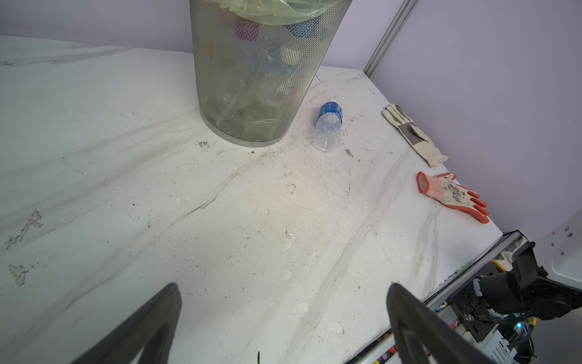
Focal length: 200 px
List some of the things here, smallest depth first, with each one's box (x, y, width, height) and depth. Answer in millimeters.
1. clear plastic bottle: [314, 100, 29, 52], 487 mm
2. orange and white glove: [417, 172, 73, 52], 561 mm
3. beige work glove: [382, 104, 67, 64], 677 mm

